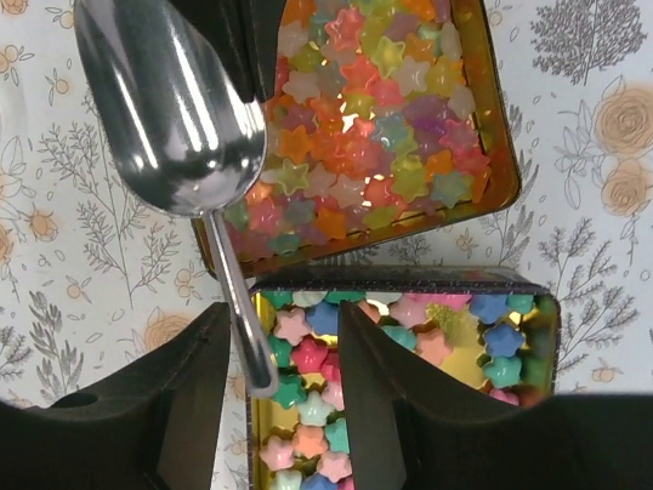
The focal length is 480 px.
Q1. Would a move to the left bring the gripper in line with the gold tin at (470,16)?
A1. no

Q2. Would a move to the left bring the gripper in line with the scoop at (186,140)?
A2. yes

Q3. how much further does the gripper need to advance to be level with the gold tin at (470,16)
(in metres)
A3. 0.168 metres

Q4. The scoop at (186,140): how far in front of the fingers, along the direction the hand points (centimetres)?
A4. 5.2 centimetres

